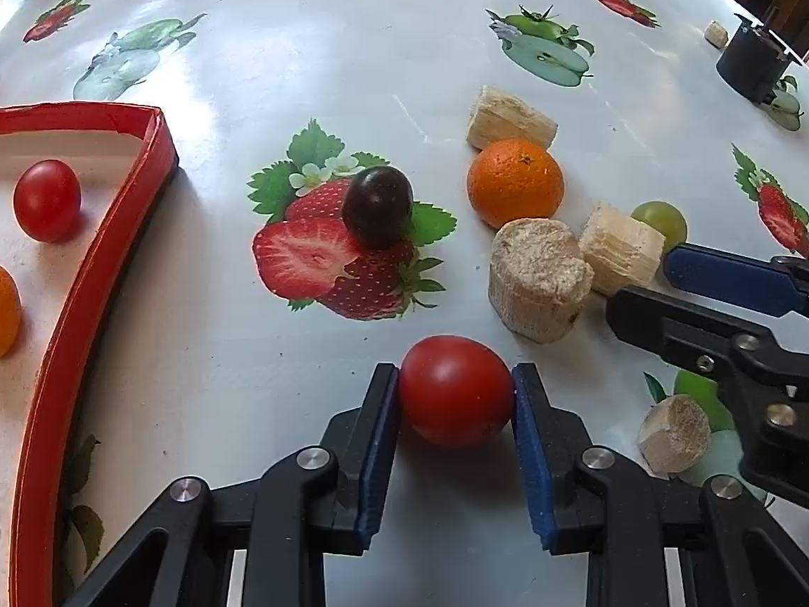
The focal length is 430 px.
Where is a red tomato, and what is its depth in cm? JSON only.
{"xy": [454, 391], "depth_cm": 10.2}
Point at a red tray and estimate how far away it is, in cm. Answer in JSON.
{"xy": [153, 153], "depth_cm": 12.3}
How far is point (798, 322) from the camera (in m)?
0.180
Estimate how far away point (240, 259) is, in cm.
14.0
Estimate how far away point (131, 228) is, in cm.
11.8
